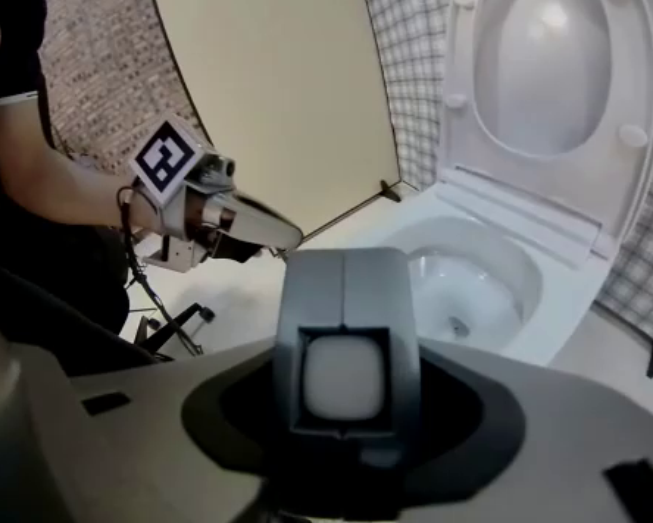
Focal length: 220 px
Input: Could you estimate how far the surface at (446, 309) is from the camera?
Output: 498 mm
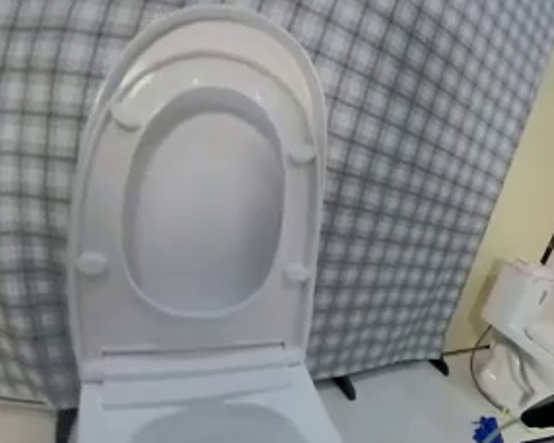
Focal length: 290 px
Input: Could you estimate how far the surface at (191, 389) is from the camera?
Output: 420 mm
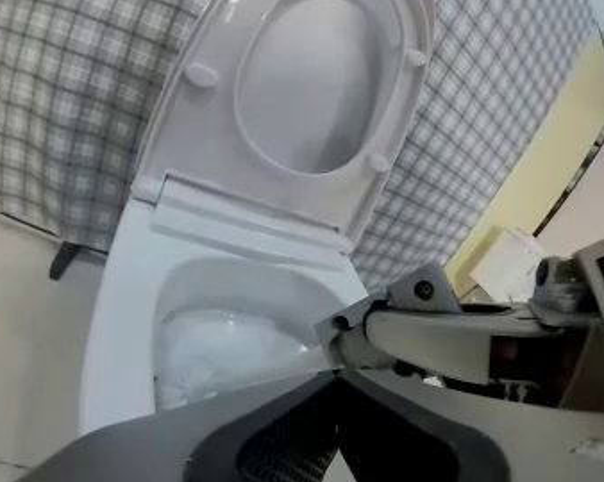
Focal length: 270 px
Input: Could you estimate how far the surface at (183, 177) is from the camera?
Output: 353 mm
